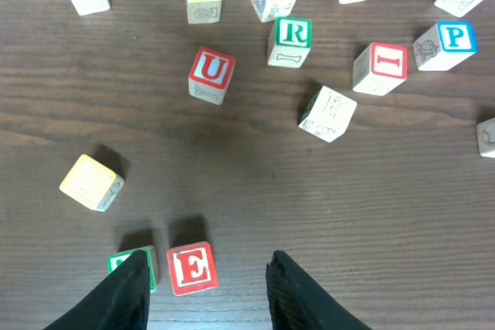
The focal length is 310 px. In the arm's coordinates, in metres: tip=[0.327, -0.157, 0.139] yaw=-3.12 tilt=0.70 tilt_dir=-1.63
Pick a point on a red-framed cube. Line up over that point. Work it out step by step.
Red-framed cube: pixel (194, 279)
Where the gripper would land: (193, 251)
Gap right in the picture ≈ 0.002 m
Gap up in the picture ≈ -0.018 m
Picture right, in the arm's axes = (cos(yaw), sin(yaw)) = (cos(-3.12), sin(-3.12)) = (-1.000, -0.022)
Picture up, in the arm's axes = (-sin(yaw), cos(yaw)) = (0.022, -1.000)
Move = gap right · picture right + gap up · picture up = 0.002 · (-1.000, -0.022) + (-0.018) · (0.022, -1.000) = (-0.002, 0.018) m
Target = tip + move = (0.327, -0.157) + (-0.002, 0.018) = (0.325, -0.139) m
Distance to move = √((-0.002)² + 0.018²) = 0.018 m
Lined up to begin with (within 0.02 m)? 0.018 < 0.02, so yes
